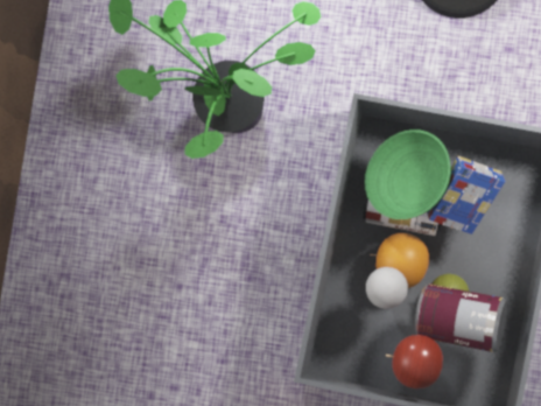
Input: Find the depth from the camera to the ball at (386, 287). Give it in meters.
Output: 1.40
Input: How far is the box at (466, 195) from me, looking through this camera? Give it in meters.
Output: 1.40
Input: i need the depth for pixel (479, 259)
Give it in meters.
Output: 1.50
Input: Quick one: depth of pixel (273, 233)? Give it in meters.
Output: 1.55
